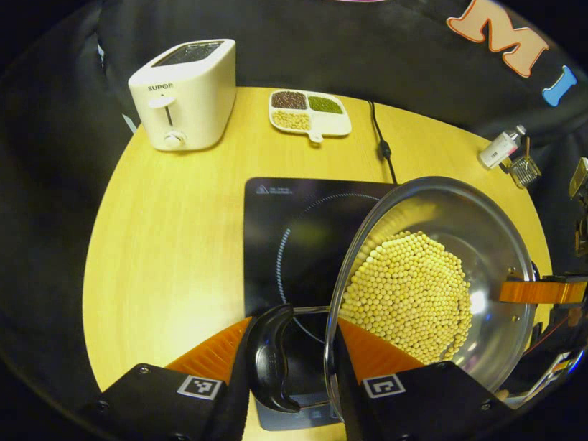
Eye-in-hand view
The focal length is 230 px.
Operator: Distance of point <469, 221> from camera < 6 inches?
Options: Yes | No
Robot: No
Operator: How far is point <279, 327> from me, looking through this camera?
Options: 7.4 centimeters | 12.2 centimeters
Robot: 12.2 centimeters
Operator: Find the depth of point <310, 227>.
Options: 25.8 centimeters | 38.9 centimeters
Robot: 25.8 centimeters
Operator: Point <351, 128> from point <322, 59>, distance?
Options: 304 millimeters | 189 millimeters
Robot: 189 millimeters
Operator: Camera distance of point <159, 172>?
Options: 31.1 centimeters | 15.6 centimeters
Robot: 31.1 centimeters
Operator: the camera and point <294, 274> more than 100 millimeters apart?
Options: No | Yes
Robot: Yes
